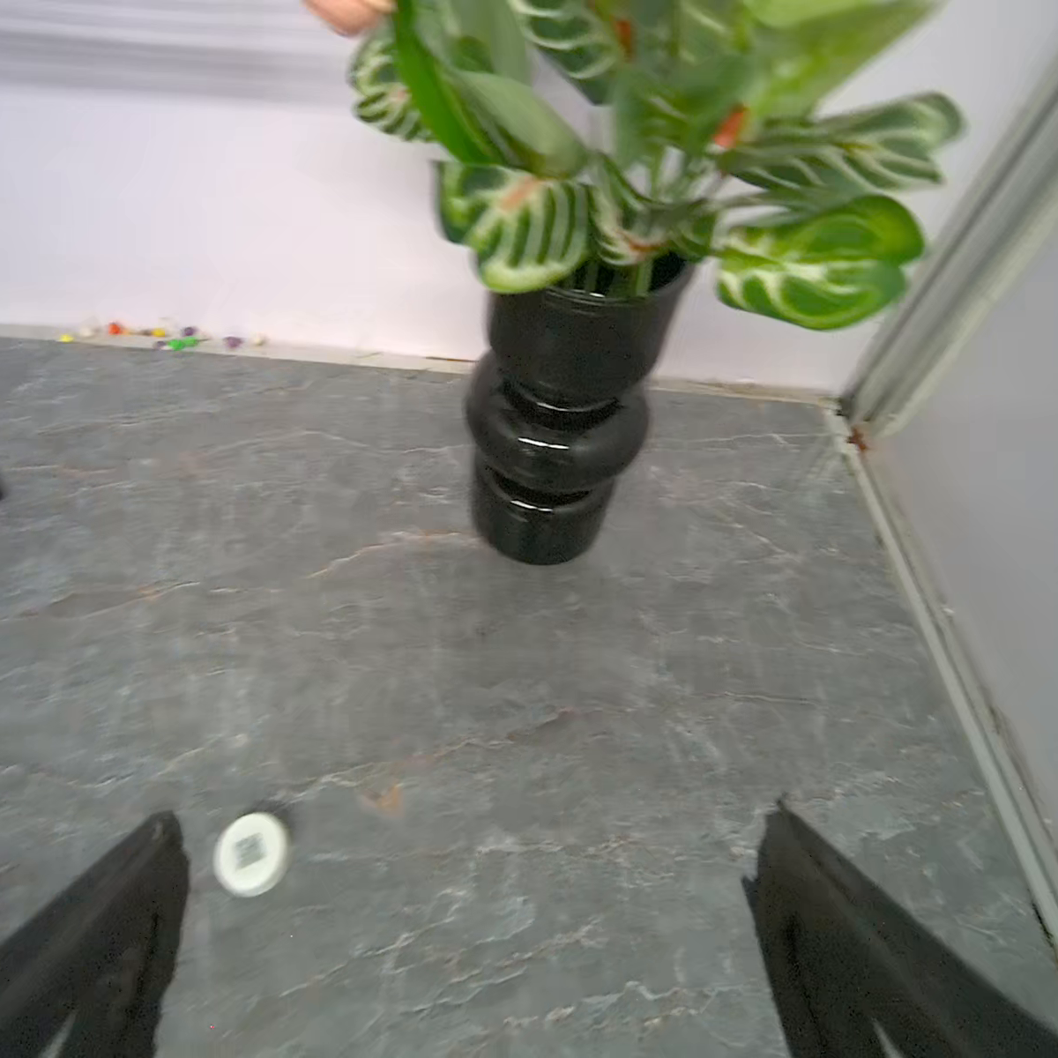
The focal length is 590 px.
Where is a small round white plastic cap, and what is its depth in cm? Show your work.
Pixel: (252, 853)
Edges: (214, 854), (289, 854)
Apparent size = 289 - 214 = 75 px
Physical size ≈ 3.5 cm
Depth = focal length · physical size / apparent size = 590 · 3.5 / 75 = 27.5 cm
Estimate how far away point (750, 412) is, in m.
0.468
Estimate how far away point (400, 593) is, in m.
0.354
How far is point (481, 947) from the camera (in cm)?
25.7
